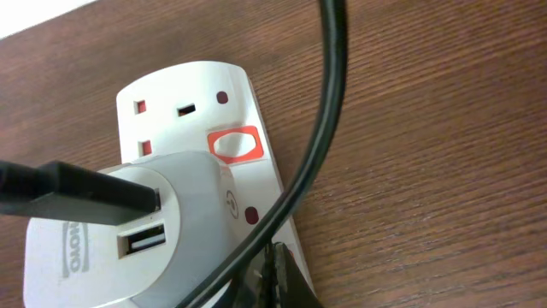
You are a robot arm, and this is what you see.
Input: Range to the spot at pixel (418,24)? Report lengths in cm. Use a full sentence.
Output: From the viewpoint of this photo, the spot at pixel (418,24) is 15.5 cm away.
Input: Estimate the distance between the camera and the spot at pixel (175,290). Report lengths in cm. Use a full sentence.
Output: Relative to the camera, the spot at pixel (175,290) sits at a depth of 7.3 cm.
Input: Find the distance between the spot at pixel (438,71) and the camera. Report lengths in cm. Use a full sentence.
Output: Looking through the camera, the spot at pixel (438,71) is about 14.4 cm away.
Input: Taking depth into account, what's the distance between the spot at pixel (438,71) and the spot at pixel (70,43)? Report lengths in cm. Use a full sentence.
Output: Measured point to point, the spot at pixel (438,71) and the spot at pixel (70,43) are 24.6 cm apart.
